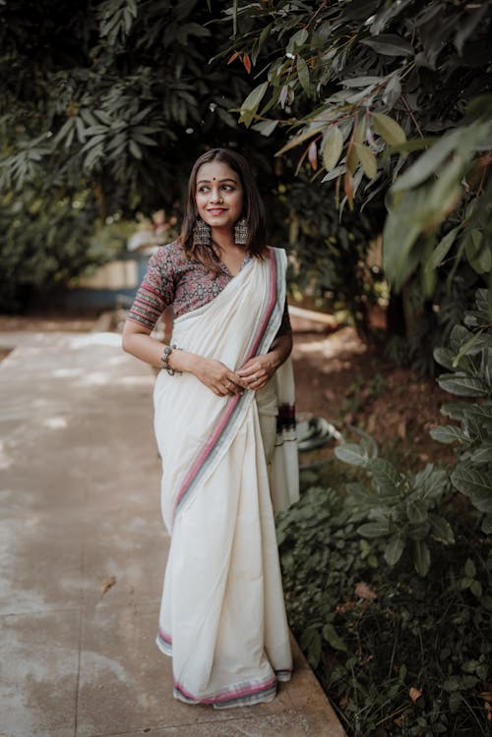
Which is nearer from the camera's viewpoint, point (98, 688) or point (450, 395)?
point (98, 688)

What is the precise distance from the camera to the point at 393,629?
9.32ft

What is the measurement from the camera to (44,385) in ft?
25.4

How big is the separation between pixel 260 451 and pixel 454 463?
7.35 feet

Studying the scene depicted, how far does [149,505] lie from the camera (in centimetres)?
427

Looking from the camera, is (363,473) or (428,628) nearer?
(428,628)

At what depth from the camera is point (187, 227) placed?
7.84ft

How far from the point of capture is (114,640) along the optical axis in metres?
2.81

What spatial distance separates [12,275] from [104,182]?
14.1m

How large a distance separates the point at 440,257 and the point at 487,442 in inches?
36.9

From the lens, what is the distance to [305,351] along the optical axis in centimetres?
785

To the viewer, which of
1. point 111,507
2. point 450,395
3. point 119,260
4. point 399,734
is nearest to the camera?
point 399,734

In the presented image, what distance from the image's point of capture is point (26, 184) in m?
5.02

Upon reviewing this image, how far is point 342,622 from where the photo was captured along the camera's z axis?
297 cm

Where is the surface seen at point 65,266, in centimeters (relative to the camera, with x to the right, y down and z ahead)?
(-491, -277, 1834)

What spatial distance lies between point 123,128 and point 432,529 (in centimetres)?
247

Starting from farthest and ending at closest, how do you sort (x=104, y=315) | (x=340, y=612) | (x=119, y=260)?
(x=119, y=260), (x=104, y=315), (x=340, y=612)

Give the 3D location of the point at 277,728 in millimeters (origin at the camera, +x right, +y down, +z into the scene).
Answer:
(110, 1238, 2314)

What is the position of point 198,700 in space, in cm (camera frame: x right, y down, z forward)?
(-17, 118, 239)

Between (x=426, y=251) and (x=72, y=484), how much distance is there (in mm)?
4029

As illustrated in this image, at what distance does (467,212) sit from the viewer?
148 centimetres

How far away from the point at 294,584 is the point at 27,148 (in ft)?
9.90

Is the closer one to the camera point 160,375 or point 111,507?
point 160,375
